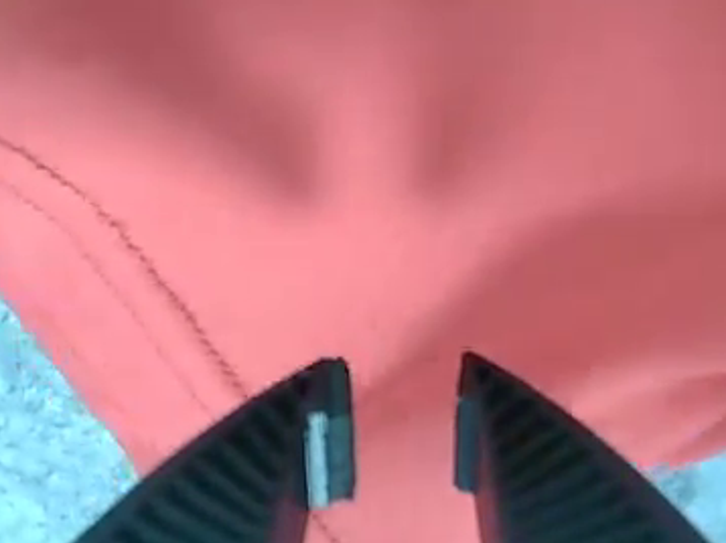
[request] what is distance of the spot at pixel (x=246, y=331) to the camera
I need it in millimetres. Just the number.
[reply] 163
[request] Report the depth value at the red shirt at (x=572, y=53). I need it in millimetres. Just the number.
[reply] 141
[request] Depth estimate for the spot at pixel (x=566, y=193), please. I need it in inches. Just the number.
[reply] 6.0
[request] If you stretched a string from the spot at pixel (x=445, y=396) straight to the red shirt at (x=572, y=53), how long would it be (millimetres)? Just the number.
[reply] 67
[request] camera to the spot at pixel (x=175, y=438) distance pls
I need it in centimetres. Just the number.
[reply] 17.4
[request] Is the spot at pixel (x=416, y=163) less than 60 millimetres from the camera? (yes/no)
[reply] no
